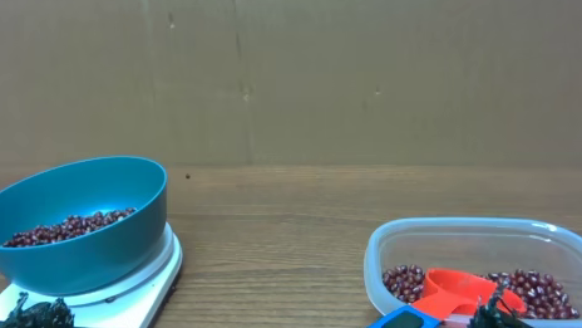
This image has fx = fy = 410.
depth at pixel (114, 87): 64.3 centimetres
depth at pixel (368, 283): 28.2 centimetres
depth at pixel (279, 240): 45.7 centimetres
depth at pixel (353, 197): 53.6 centimetres
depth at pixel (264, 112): 62.0 centimetres
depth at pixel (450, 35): 53.7 centimetres
